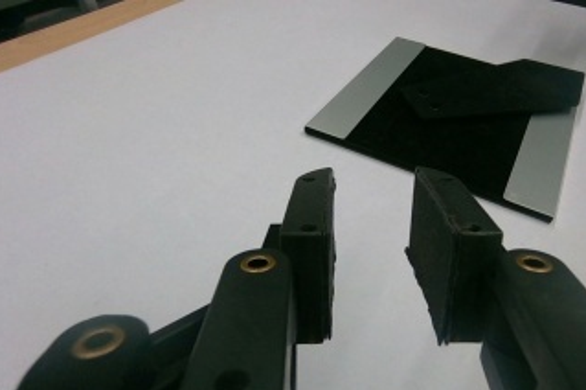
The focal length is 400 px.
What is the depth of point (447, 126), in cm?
27.1
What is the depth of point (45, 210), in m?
0.208
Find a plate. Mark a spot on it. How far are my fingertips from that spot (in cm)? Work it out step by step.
Where the fingertips would meet: at (366, 203), depth ≈ 10.8 cm
Plate: at (373, 129), depth ≈ 26.5 cm
Ahead = object depth - fingertip depth = 26.5 - 10.8 = 15.7 cm
Right of the fingertips ≈ 1.2 cm
Down from the fingertips ≈ -5.6 cm
Straight-line distance = sqrt(ahead^2 + right^2 + down^2) = sqrt(15.7^2 + 1.2^2 + (-5.6)^2) = 16.7 cm
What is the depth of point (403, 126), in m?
0.269
